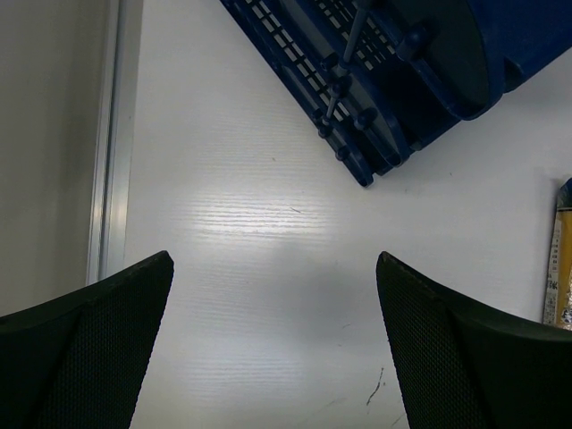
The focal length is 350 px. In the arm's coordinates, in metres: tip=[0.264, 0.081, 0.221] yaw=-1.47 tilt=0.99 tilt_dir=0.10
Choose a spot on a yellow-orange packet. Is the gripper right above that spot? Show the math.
Yellow-orange packet: at (559, 285)
Where the gripper would land: (282, 255)
Offset right in the picture ≈ 0.270 m
Offset up in the picture ≈ -0.028 m
Picture right, in the arm's axes = (cos(yaw), sin(yaw)) = (cos(-1.47), sin(-1.47)) = (0.101, -0.995)
Picture up, in the arm's axes = (-sin(yaw), cos(yaw)) = (0.995, 0.101)
Move = offset right * picture right + offset up * picture up = 0.270 * (0.101, -0.995) + (-0.028) * (0.995, 0.101) = (-0.001, -0.271) m
Target = tip + move = (0.264, 0.081) + (-0.001, -0.271) = (0.263, -0.190) m
Distance to move = sqrt((-0.001)^2 + (-0.271)^2) = 0.271 m
Lined up (within 0.02 m)? 0.271 >= 0.02, so no
